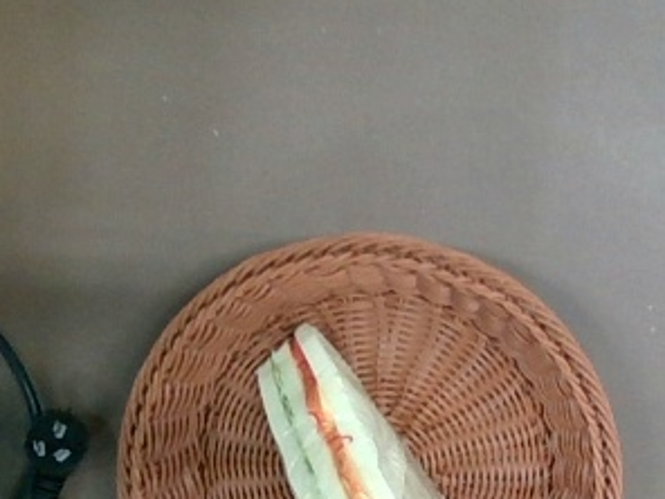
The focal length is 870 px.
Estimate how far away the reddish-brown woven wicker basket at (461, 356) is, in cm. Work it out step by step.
True size ~ 29.5 cm
Edges: (120, 474), (621, 474)
Size in pixels = 621 - 120 = 501 px
Depth = focal length * true size / size in pixels = 870 * 29.5 / 501 = 51.2 cm
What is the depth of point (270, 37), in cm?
52.2
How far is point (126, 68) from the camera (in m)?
0.525
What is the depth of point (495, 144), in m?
0.532
